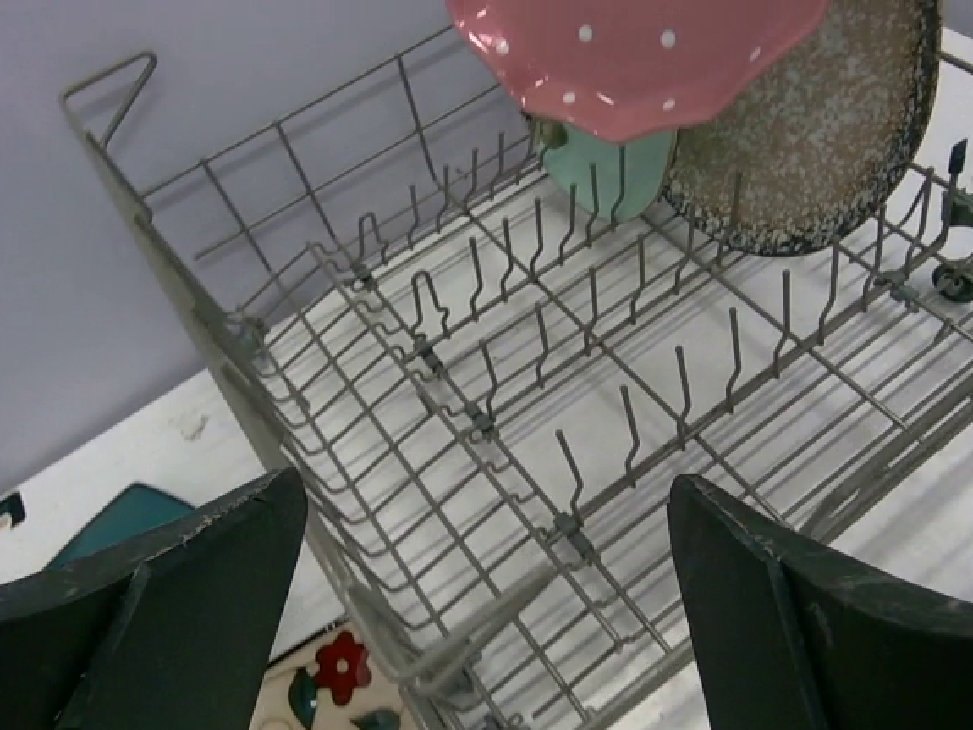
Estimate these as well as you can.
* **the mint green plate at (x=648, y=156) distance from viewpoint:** 47.4cm
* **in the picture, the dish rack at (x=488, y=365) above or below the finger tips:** Above
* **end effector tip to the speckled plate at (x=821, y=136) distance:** 38.4cm
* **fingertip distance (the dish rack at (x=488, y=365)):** 35.6cm
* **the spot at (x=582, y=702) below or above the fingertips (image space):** Below
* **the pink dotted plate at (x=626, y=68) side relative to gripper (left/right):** Right
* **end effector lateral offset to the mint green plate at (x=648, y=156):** 10.4cm to the right
